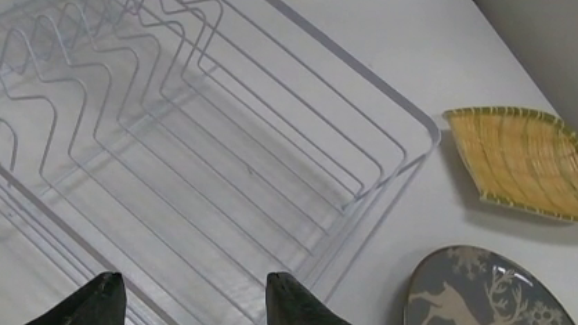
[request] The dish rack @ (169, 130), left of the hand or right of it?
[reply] left
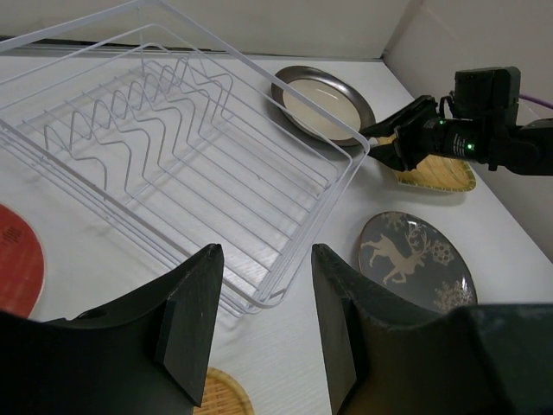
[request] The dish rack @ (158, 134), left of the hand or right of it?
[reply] left
